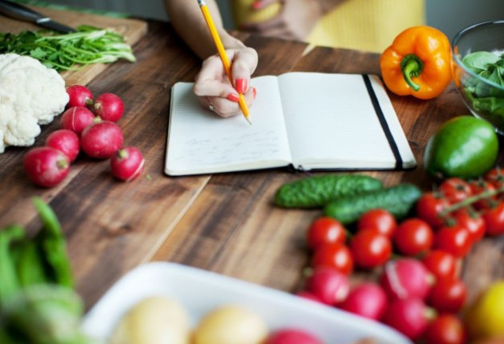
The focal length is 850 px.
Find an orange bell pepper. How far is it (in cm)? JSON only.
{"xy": [417, 63], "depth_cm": 101.7}
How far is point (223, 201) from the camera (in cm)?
88.0
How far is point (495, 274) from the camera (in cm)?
78.4
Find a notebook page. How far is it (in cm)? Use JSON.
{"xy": [225, 134], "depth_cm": 96.3}
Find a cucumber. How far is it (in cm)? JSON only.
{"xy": [323, 189], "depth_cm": 85.2}
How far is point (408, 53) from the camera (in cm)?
102.2
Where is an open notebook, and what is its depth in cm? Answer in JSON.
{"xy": [291, 127], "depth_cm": 96.1}
